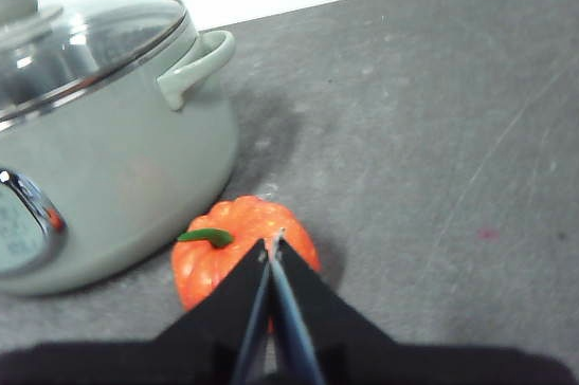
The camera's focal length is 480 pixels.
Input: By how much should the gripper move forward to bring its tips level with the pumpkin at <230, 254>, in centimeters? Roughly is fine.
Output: Around 10 centimeters to go.
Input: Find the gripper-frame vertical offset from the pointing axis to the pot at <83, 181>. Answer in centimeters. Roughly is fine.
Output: Go 4 centimeters down.
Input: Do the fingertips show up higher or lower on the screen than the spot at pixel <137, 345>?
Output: In the shot, the fingertips appear higher than the spot at pixel <137, 345>.
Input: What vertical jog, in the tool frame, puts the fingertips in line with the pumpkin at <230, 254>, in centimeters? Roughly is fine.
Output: Shift 7 centimeters down.
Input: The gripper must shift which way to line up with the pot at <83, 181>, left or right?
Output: Left!
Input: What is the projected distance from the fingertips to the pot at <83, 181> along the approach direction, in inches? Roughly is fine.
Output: That'd be 6 inches.
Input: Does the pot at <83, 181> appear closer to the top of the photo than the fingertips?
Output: Yes.
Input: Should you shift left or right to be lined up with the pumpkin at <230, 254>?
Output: Going by the photo, left.
